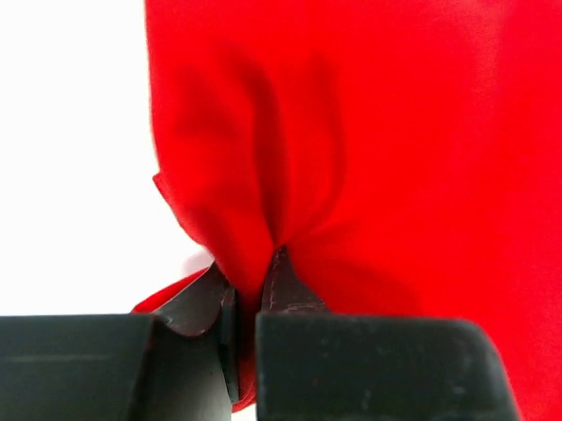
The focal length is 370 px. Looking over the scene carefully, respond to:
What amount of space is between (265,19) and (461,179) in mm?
100

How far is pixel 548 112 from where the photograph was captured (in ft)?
0.49

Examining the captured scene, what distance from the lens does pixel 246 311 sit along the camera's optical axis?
0.10 metres

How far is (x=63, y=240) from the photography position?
19.0 centimetres

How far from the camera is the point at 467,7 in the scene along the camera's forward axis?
14.0 cm

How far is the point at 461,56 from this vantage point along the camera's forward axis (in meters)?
0.14

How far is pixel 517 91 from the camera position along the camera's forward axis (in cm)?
14.8

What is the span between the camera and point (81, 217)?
0.608ft

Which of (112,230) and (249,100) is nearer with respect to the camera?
(249,100)

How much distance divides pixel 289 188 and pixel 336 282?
0.169 ft

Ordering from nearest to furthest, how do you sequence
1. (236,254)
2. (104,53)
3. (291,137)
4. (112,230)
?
(236,254)
(291,137)
(104,53)
(112,230)

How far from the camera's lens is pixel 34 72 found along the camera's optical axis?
0.16 m

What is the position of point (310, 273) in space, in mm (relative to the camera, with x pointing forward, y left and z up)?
(155, -12, -26)

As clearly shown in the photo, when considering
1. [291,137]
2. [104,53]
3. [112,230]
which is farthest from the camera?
[112,230]

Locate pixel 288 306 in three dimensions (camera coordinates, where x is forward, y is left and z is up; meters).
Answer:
(0.084, -0.002, -0.022)

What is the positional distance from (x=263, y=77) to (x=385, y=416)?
0.12 m

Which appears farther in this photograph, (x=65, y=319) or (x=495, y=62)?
(x=495, y=62)

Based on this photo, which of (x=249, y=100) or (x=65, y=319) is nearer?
(x=65, y=319)

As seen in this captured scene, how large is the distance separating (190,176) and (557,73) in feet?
0.48

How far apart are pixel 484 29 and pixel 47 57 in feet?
0.58

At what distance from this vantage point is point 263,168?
0.425ft

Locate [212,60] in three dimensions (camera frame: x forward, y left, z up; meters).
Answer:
(0.125, 0.023, 0.051)

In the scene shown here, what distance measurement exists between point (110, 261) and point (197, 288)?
12.1cm
